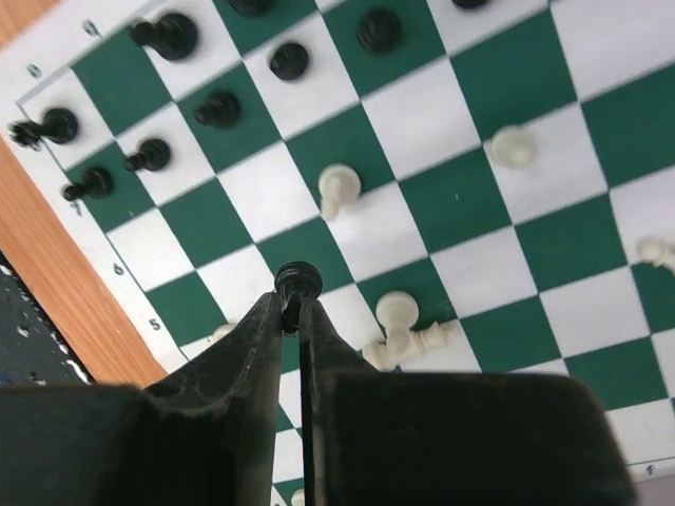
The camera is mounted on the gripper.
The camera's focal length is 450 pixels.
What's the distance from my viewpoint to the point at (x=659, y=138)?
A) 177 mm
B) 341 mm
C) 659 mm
A)
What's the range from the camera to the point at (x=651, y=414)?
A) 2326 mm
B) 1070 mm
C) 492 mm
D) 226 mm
D)
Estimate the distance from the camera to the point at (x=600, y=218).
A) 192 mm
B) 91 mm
A)
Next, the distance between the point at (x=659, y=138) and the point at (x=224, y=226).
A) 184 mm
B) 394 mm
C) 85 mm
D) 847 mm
A)
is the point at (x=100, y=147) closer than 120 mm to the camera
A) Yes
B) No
B)
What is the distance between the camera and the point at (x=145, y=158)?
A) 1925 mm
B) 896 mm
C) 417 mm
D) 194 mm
D)
